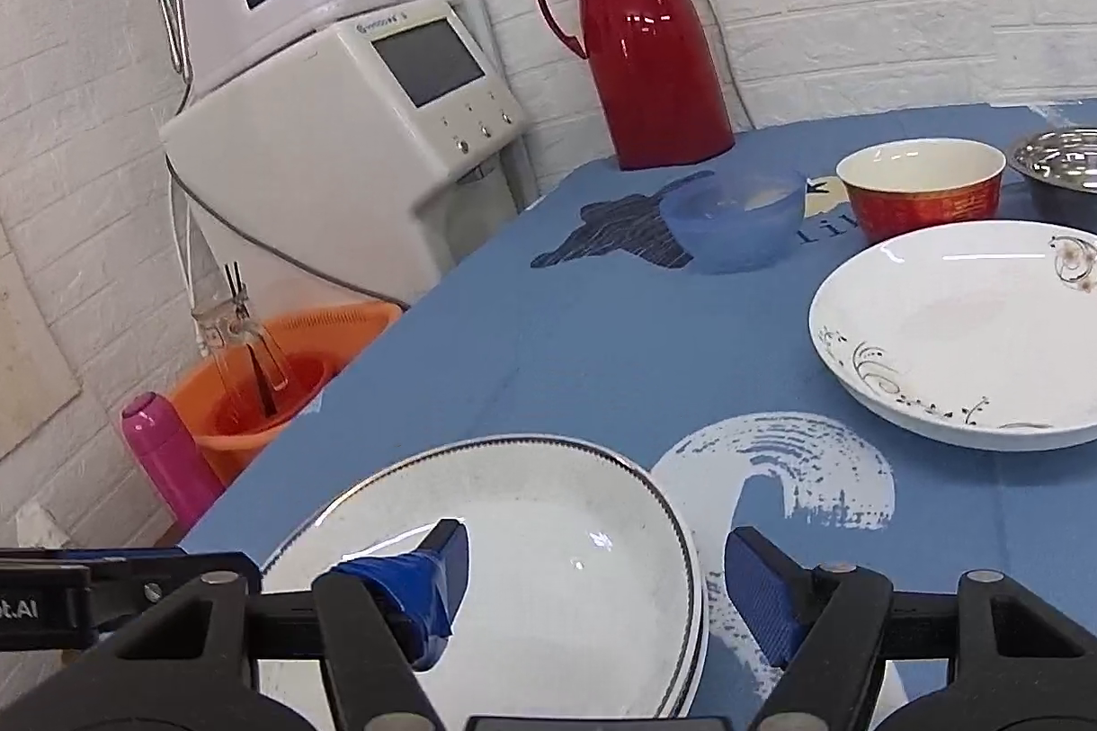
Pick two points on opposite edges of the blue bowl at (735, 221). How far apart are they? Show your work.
True size ≈ 8.9 cm
Edge pixels: (664, 221), (802, 221)
Size in the image = 802 − 664 = 138 px
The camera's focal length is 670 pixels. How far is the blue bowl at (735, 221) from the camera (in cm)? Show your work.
Distance from the camera = focal length × true size / size in the image = 670 × 8.9 / 138 = 43.2 cm
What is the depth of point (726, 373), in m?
0.33
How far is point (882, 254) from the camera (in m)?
0.33
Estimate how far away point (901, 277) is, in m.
0.32
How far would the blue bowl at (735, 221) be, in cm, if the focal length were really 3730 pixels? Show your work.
Distance from the camera = focal length × true size / size in the image = 3730 × 8.9 / 138 = 240.6 cm
